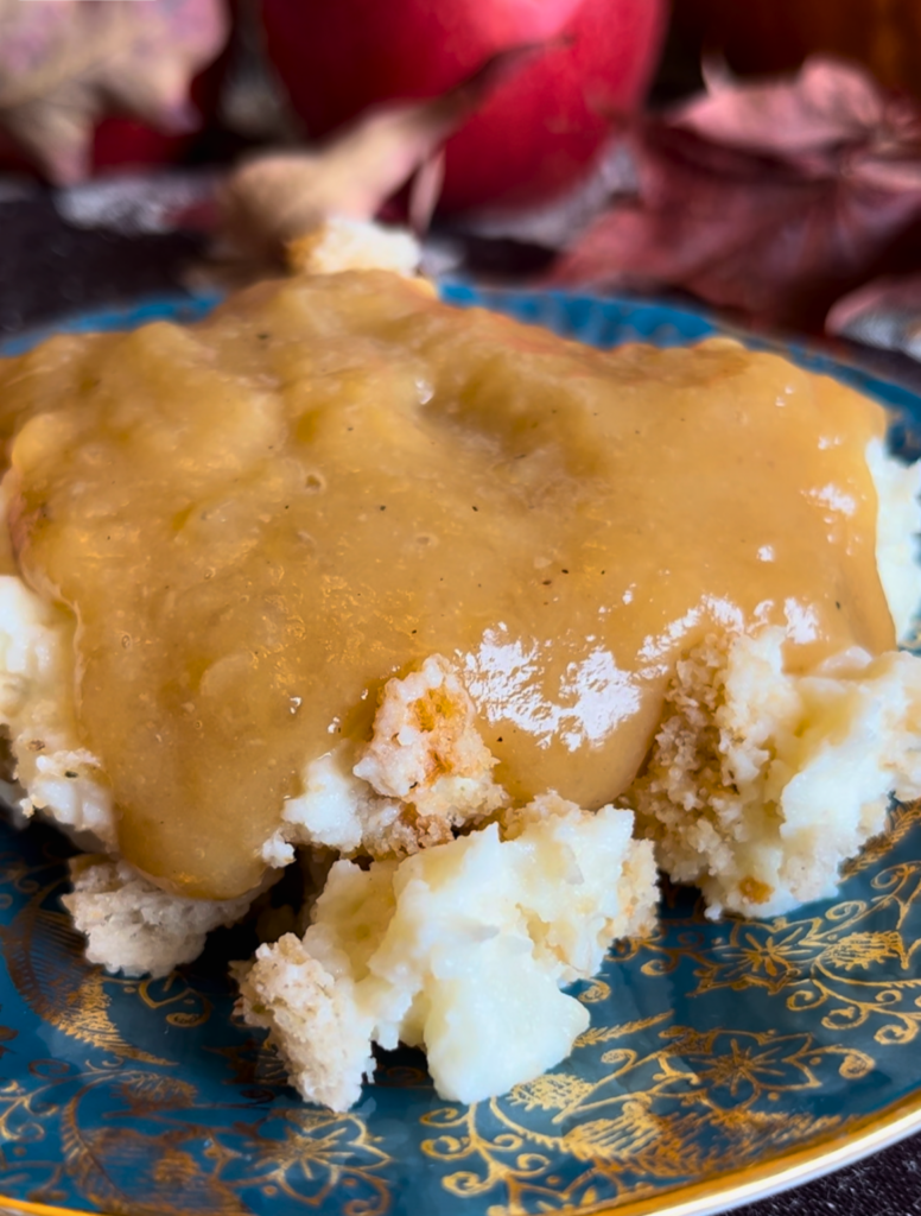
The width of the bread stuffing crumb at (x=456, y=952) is 3.0 cm.
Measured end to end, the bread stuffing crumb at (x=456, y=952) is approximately 5.1 cm.
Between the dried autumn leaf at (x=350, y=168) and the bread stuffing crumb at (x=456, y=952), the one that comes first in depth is the bread stuffing crumb.
